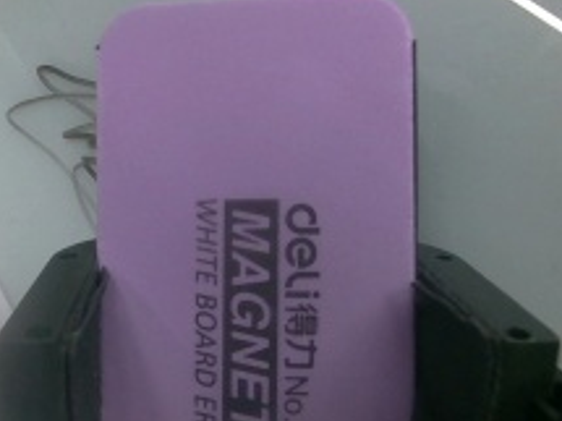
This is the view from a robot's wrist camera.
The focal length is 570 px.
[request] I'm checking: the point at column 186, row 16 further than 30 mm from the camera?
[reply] Yes.
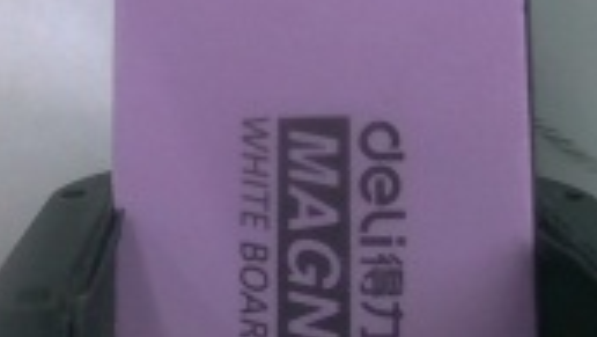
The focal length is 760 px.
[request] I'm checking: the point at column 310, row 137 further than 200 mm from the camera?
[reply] No.
